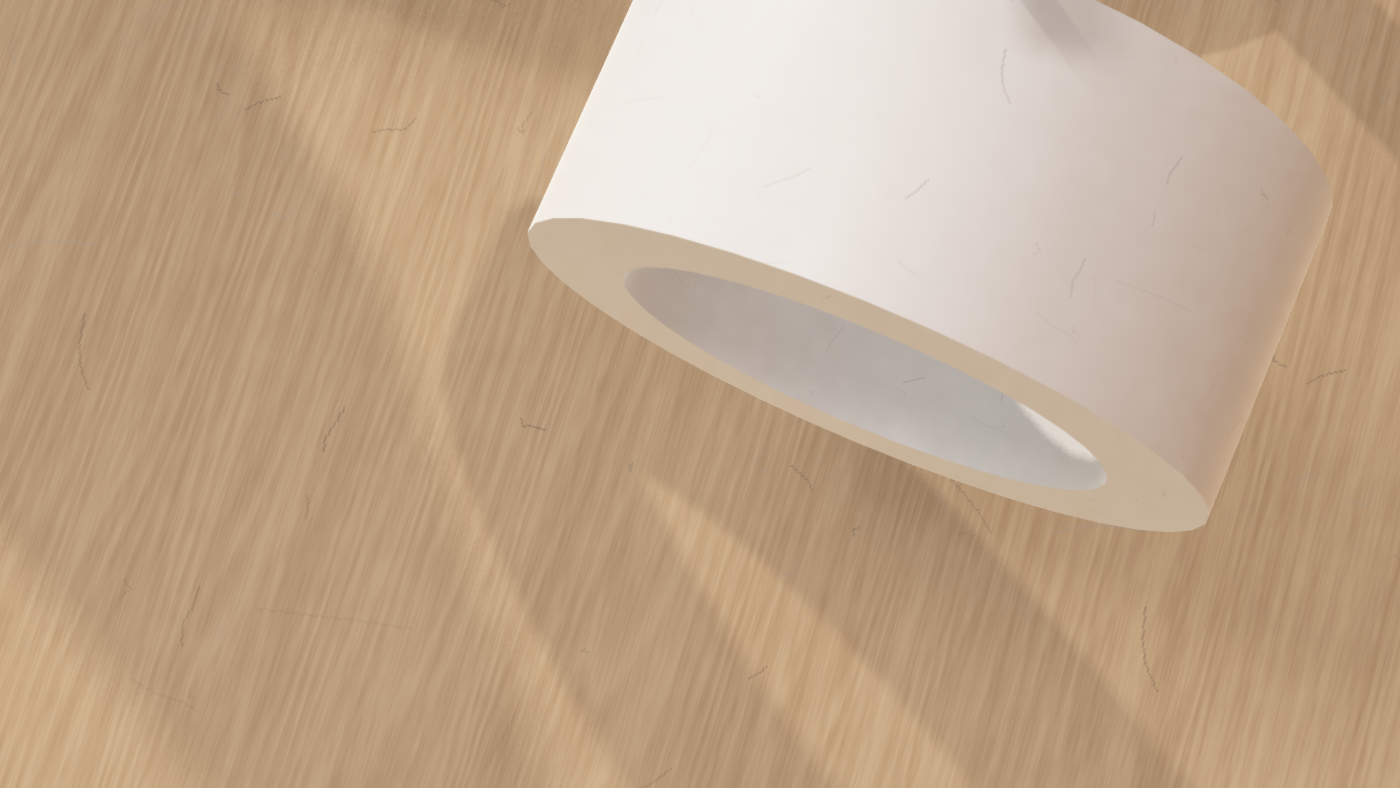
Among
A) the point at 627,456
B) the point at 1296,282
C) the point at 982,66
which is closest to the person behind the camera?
the point at 982,66

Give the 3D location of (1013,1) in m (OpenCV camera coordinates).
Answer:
(0.040, -0.050, 0.319)

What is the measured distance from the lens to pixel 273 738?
0.498 m

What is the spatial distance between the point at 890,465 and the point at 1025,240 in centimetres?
18.2

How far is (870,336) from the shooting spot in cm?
40.4

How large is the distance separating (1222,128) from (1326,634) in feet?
0.588

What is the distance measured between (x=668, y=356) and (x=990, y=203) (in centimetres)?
19.5

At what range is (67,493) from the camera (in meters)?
0.514

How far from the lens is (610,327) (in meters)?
0.507

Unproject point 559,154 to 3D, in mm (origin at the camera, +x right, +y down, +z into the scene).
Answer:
(-29, -49, 517)

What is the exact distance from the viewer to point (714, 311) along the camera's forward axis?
1.294ft

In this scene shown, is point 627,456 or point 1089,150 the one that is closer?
point 1089,150

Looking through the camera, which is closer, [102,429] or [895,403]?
[895,403]

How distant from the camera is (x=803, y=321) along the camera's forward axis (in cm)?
40.2

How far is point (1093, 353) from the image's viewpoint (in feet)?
1.044

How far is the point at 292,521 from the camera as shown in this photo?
507 mm

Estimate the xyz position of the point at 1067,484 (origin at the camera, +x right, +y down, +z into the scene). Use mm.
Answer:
(56, 14, 378)

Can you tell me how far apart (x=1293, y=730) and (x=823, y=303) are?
19.4cm

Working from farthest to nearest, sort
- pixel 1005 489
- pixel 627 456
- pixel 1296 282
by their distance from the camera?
1. pixel 627 456
2. pixel 1005 489
3. pixel 1296 282

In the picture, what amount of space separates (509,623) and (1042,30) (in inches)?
8.53

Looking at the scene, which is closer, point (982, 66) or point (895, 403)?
point (982, 66)

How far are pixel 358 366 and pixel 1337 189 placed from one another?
20.0cm

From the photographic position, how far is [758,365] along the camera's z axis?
0.400 m
